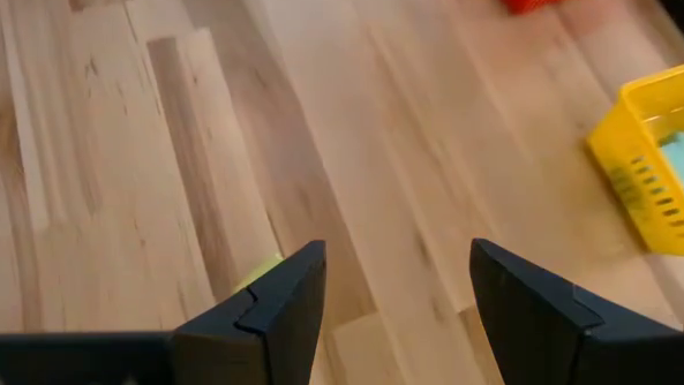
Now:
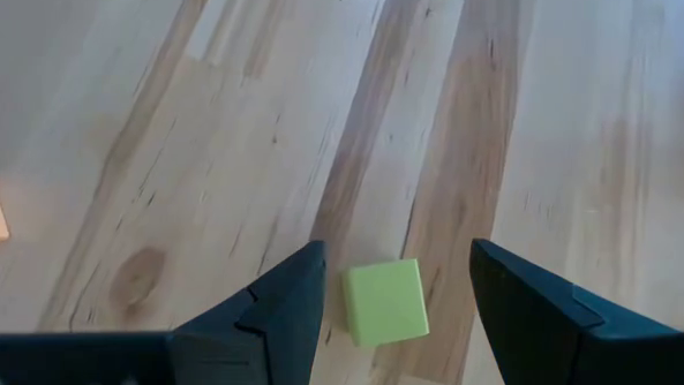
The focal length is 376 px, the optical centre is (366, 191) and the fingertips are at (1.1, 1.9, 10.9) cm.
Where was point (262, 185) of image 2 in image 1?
[154, 276]
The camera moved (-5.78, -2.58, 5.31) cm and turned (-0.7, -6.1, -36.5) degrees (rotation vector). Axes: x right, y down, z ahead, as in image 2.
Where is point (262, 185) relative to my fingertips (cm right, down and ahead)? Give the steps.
Match in image 1: (154, 276)
Lens distortion: small
With the camera's turn undone = (154, 276) rotated by (0.7, 6.1, 36.5) degrees = (195, 144)
Disparity in x = 195 - 262 = -67 px
Pixels from centre = 195 - 366 = -171 px
Depth = (focal length × move right - pixels from centre × move ahead) / disparity = (376 × (-5.78) - (-171) × 5.31) / (-67) = (-2173.28 - (-908.01)) / (-67) = -1265.27 / (-67) = 18.9 cm
Right of the camera = (x - centre x) × depth / focal length = (262 - 366) × 18.9 / 376 = -5.2 cm
Down from the camera = (y - centre y) × depth / focal length = (185 - 191) × 18.9 / 376 = -0.3 cm
From the fingertips = (right, down, depth) - fingertips = (-5.2, -0.3, 18.9) - (1.1, 1.9, 10.9) = (-6.3, -2.2, 8.0) cm
If I closed now, would that point be between the fingertips? no
